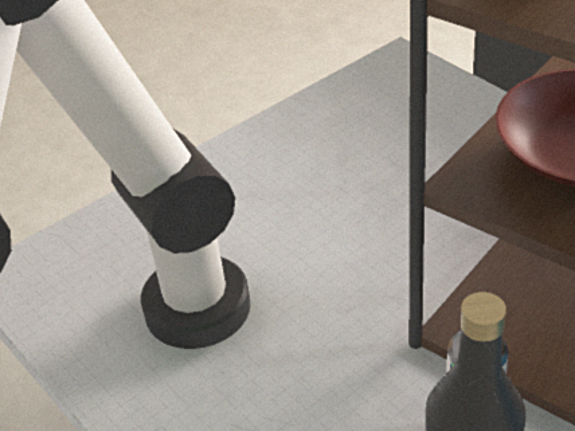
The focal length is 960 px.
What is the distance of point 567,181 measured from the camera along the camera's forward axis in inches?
32.33

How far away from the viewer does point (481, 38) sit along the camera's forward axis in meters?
1.608

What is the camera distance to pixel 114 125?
2.767ft

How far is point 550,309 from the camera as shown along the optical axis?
1.017 m

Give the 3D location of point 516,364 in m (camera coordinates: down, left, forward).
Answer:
(0.152, -0.233, 0.966)

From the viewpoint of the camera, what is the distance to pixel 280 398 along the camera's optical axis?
0.980 meters

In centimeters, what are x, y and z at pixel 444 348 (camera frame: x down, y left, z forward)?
(13.8, -16.3, 99.0)

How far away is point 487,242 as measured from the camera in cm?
112.3

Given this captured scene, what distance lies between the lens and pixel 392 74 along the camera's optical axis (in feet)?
4.587

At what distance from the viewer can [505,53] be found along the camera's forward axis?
157.9 cm

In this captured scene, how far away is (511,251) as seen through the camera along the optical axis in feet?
3.564
